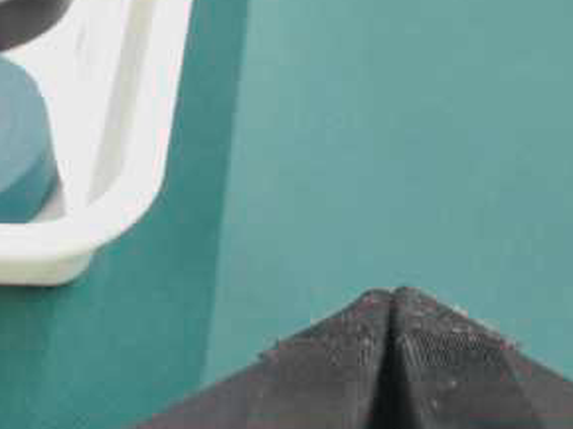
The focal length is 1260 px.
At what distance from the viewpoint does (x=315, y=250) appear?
298mm

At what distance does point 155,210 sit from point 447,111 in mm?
83

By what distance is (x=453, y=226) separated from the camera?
0.30 metres

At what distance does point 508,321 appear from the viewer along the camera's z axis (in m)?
0.28

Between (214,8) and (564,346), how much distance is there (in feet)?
0.48

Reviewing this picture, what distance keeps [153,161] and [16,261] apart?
3.6 centimetres

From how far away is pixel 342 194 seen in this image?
1.021 ft

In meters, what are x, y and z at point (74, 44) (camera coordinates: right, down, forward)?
(-0.058, -0.047, 0.351)

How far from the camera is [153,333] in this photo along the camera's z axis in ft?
0.92

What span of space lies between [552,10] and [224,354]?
158 millimetres

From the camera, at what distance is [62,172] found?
0.32 meters

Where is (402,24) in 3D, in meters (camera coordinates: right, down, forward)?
(0.033, -0.054, 0.361)

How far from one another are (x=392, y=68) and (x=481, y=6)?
0.132 ft

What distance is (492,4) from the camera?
14.51 inches

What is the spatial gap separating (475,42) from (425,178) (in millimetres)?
59

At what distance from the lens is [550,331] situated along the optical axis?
282 millimetres

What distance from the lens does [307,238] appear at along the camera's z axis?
0.30 m

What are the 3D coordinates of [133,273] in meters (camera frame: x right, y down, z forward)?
(-0.035, 0.014, 0.294)
